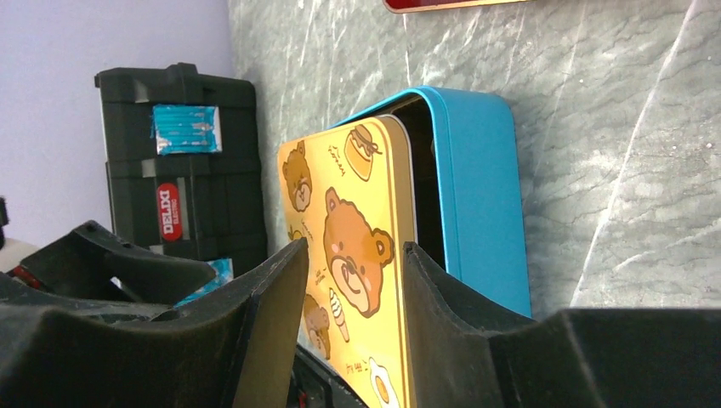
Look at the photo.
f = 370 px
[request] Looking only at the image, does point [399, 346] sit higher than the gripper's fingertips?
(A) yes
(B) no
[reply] (B)
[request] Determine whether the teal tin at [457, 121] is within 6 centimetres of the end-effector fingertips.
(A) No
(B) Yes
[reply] (A)
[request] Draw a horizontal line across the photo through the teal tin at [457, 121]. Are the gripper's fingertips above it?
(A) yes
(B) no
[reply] (B)
